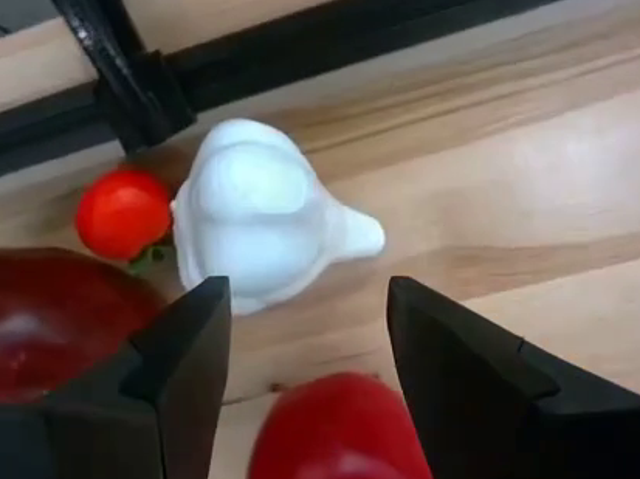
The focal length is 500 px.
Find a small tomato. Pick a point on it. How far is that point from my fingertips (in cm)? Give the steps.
Where the fingertips would meet: pixel (316, 303), depth: about 11.0 cm
Small tomato: pixel (126, 211), depth: about 16.5 cm
Forward = object depth - fingertip depth = 16.5 - 11.0 = 5.5 cm
Right of the fingertips: about -5.7 cm
Down from the fingertips: about -2.0 cm
Distance = sqrt(forward^2 + right^2 + down^2) = sqrt(5.5^2 + (-5.7)^2 + (-2.0)^2) = 8.2 cm
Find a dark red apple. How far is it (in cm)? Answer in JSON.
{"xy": [19, 326], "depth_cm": 13.9}
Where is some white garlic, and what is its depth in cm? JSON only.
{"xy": [259, 211], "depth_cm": 13.2}
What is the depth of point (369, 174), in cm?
18.1
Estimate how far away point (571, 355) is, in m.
0.189
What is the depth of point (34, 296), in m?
0.144
